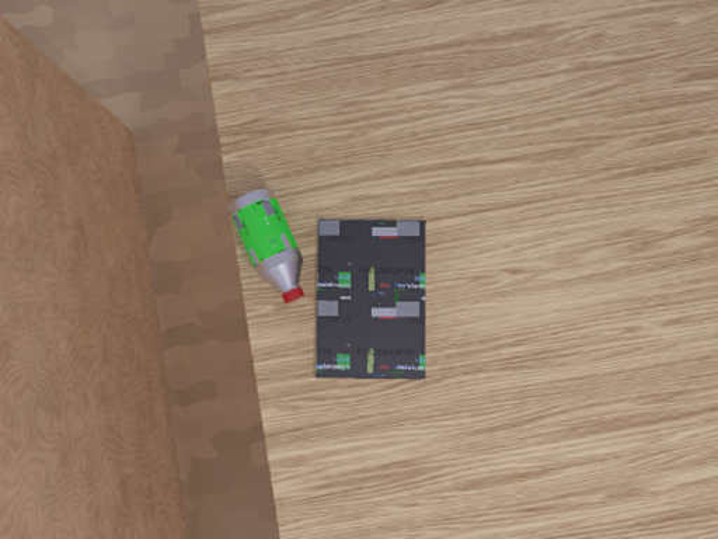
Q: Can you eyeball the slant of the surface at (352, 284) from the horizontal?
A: 0°
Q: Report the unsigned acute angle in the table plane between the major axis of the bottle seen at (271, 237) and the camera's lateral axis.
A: 66°
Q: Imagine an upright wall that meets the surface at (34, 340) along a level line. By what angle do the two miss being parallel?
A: 0°
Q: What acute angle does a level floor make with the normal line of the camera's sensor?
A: 84°
